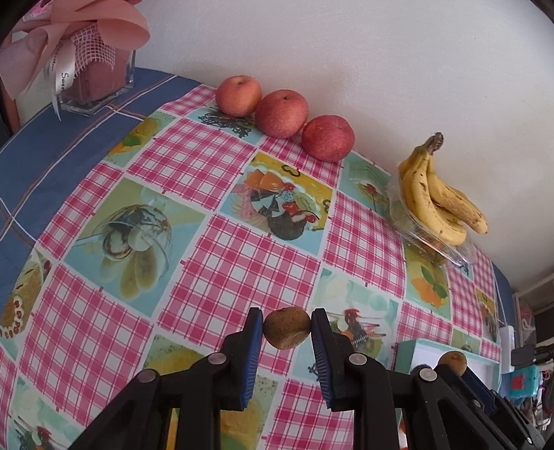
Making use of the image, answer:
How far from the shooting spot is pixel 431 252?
1.056 ft

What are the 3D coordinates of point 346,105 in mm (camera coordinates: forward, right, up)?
(352, 114, 207)

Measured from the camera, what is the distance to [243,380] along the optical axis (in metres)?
0.062

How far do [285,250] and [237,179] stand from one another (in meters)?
0.100

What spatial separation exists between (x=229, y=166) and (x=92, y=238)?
17.6 centimetres

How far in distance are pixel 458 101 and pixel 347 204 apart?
277 mm

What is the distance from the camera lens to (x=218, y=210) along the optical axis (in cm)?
24.0

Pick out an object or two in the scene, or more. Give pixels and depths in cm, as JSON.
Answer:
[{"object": "tray", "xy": [426, 344], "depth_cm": 21.2}, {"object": "small brown kiwi", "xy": [287, 327], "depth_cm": 11.3}]

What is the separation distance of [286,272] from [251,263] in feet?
0.120

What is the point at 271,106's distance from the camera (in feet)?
0.997

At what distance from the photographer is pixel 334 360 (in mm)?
70

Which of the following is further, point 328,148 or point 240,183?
point 328,148

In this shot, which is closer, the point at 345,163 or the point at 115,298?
the point at 115,298

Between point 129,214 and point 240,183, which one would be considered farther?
point 240,183

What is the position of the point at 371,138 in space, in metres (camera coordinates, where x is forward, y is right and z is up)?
(0.379, 0.166, 0.160)

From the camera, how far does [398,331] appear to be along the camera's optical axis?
23.6 cm

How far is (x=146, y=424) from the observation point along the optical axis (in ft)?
0.121

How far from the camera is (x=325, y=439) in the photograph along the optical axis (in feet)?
0.486
